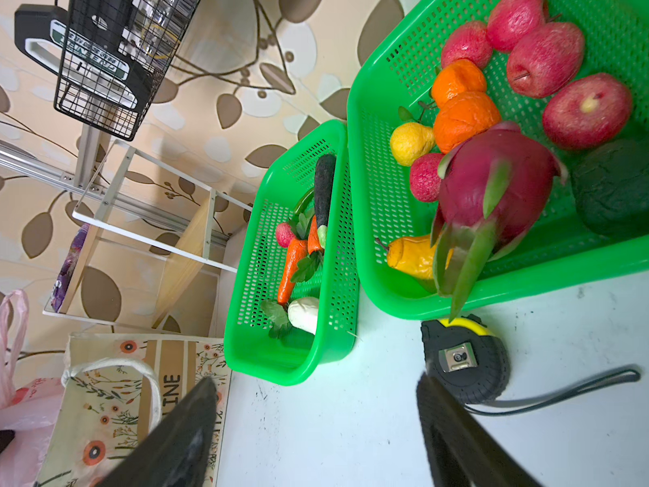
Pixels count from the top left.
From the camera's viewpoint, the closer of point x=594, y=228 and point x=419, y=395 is point x=419, y=395.
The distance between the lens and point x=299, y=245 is 19.9 in.
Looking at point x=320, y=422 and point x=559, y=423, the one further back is point x=320, y=422.
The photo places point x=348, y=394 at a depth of 14.5 in.
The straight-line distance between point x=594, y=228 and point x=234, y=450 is 24.3 in.
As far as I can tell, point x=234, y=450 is 20.5 in from the camera.
